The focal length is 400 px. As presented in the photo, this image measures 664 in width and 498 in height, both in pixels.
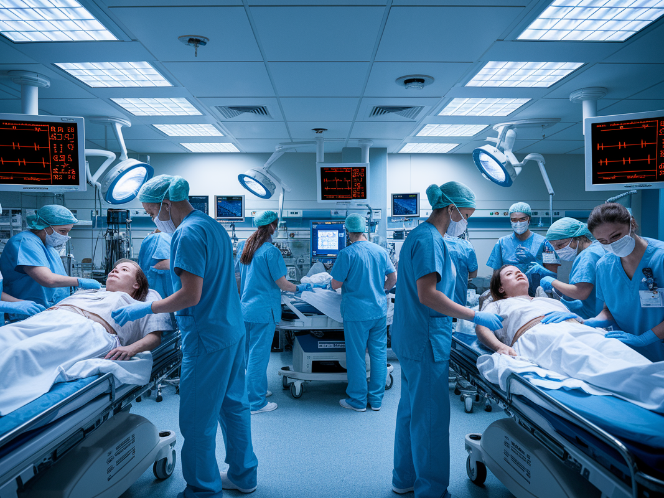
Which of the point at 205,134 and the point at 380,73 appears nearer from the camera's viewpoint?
the point at 380,73

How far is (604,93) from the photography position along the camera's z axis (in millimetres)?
3926

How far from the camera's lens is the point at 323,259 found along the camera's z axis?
18.2 feet

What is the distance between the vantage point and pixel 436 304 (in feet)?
6.44

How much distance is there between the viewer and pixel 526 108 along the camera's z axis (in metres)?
4.40

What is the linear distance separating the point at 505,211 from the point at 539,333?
497 cm

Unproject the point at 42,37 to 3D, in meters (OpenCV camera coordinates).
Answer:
(-2.04, -1.48, 2.73)

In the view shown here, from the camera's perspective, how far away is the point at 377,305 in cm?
342

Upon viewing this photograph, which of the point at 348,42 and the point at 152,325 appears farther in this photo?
the point at 348,42

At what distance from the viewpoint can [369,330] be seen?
11.4 feet

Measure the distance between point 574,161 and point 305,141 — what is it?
14.8ft

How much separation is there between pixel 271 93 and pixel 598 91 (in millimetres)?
3089

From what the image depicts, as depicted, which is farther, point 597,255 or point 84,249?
point 84,249

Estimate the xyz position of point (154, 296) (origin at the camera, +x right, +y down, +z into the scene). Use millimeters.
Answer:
(-1270, 339, 2794)

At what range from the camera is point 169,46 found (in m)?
2.87

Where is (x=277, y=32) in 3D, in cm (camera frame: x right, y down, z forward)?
(-37, -147, 269)

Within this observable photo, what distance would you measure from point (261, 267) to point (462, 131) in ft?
11.4

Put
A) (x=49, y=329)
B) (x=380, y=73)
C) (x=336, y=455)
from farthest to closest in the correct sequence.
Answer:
(x=380, y=73)
(x=336, y=455)
(x=49, y=329)

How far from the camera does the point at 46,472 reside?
1672 mm

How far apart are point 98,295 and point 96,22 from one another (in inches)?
70.6

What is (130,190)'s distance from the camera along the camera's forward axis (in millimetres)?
3019

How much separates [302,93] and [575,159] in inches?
206

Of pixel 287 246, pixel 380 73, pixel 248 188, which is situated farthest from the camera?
pixel 287 246
